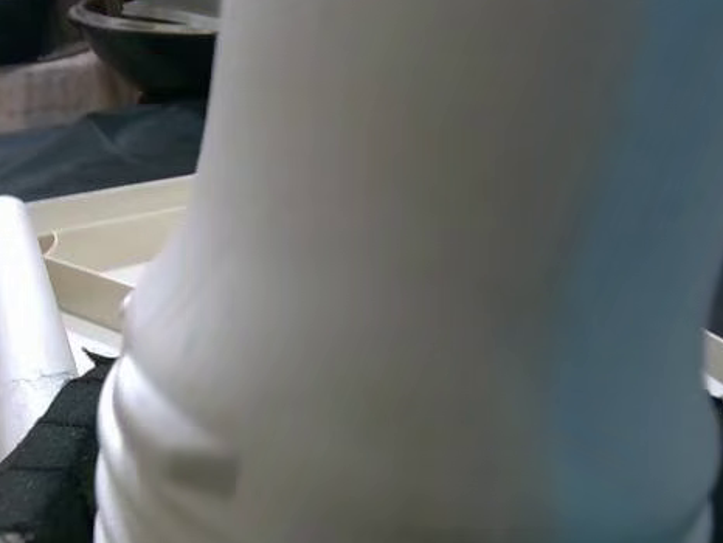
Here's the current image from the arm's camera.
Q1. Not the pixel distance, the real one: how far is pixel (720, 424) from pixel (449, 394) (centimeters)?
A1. Just about 4.2 cm.

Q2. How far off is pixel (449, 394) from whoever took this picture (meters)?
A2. The camera is 0.055 m from pixel (449, 394).

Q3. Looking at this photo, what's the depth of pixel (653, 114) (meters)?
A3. 0.047 m.

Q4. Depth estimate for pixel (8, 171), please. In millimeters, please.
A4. Somewhere near 554 mm.

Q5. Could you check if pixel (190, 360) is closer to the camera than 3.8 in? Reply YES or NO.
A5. YES

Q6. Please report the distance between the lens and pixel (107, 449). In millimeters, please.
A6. Pixel (107, 449) sits about 66 mm away.

